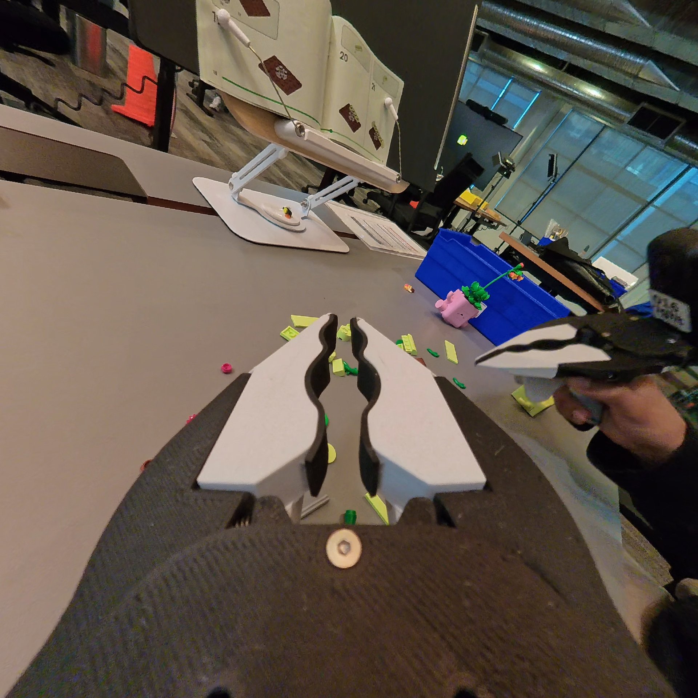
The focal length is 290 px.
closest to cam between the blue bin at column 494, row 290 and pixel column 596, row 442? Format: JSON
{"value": "pixel column 596, row 442"}
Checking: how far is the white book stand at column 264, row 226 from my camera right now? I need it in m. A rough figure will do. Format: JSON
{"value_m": 0.43}
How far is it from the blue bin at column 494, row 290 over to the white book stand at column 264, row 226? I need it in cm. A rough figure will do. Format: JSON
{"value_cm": 40}
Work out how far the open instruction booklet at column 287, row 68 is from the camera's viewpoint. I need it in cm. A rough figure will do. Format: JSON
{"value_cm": 27}
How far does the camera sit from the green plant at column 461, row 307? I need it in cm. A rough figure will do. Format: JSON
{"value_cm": 49}
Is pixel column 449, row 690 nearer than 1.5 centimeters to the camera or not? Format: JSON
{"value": false}
